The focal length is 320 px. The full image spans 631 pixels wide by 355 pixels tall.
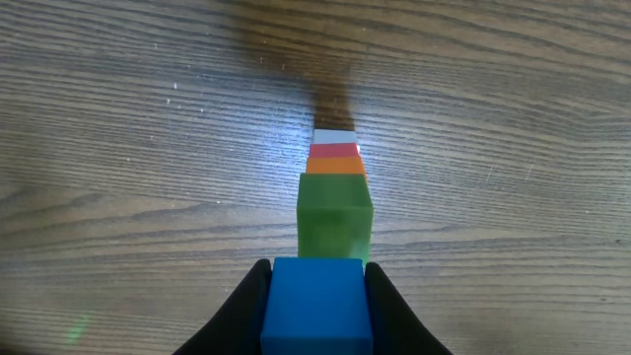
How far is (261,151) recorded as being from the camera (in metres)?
0.210

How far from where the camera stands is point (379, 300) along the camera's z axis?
0.072 m

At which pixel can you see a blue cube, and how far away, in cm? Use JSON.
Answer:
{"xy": [317, 315], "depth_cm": 7.5}

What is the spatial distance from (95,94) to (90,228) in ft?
0.342

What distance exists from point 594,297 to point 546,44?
8.56 inches

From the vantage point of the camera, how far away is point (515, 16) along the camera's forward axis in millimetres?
174

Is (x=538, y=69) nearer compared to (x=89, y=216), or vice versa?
(x=538, y=69)

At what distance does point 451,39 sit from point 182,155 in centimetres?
17.8

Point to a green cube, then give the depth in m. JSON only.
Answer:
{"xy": [335, 214], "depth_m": 0.110}

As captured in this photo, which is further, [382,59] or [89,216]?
[89,216]

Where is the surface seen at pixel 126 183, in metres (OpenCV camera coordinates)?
(-0.131, 0.002, 0.221)

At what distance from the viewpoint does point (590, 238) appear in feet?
0.779

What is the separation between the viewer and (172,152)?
21.1 centimetres

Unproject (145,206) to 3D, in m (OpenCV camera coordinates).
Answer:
(-0.122, 0.018, 0.229)

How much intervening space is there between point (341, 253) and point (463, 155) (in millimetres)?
135

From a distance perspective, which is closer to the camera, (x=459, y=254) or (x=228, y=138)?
(x=228, y=138)

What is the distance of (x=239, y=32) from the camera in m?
0.179

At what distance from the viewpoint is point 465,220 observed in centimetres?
23.2

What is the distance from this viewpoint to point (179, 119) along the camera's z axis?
0.201 metres
